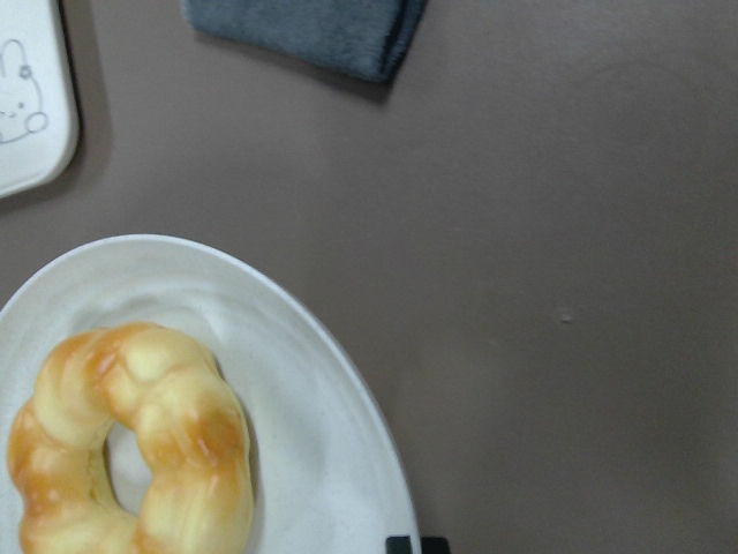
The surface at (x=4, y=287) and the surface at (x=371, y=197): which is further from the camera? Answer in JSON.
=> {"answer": "surface at (x=4, y=287)"}
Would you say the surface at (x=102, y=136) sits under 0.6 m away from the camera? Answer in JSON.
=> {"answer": true}
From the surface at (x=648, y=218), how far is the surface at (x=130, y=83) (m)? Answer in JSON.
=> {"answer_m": 0.283}
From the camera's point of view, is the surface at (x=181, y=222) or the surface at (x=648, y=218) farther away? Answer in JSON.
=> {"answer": "surface at (x=181, y=222)"}
